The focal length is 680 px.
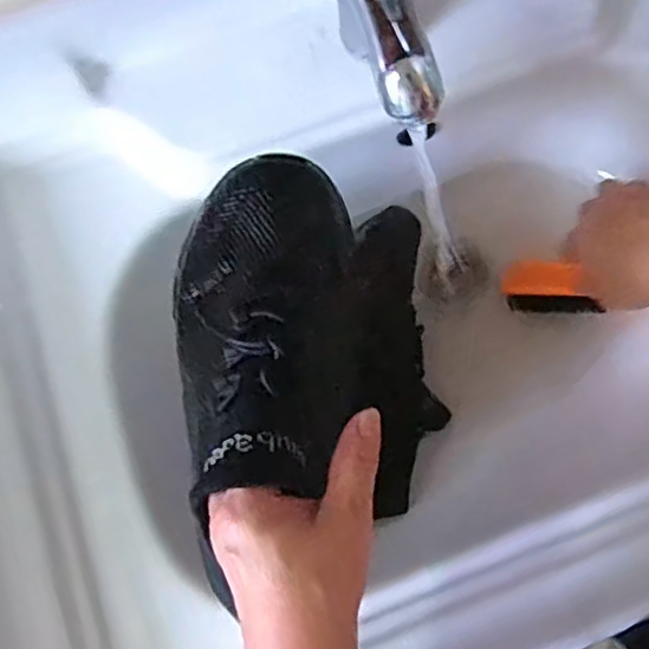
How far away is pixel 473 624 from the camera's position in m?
0.395

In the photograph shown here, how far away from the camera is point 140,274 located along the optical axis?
1.645ft

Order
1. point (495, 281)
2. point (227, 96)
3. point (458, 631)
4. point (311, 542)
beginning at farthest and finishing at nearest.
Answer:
point (495, 281)
point (227, 96)
point (458, 631)
point (311, 542)

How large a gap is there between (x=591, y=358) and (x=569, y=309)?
4.4 cm

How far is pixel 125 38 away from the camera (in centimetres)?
47.5

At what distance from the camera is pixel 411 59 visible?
318 millimetres

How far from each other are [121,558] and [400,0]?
0.372m

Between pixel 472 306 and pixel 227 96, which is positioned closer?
pixel 227 96

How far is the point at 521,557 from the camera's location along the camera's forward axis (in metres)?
0.414

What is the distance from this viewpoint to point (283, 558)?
11.82 inches

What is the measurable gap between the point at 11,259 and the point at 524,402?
0.370 metres

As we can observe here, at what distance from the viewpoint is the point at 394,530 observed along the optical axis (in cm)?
51.0

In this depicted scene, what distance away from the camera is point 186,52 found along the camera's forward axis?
1.560 ft

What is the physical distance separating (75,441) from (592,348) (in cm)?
36.4

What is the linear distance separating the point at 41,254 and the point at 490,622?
1.214ft

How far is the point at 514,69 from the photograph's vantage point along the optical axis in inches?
18.60

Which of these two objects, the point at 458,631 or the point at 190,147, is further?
the point at 190,147

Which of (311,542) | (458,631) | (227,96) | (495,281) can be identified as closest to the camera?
(311,542)

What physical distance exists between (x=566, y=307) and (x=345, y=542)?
0.296 m

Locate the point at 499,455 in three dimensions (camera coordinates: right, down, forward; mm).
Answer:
(140, 101, 514)

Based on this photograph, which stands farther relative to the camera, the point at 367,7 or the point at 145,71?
the point at 145,71

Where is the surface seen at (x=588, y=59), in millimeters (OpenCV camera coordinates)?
(191, -192, 448)

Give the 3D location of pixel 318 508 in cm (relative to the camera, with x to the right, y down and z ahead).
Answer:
(0.2, 8.2, 31.8)
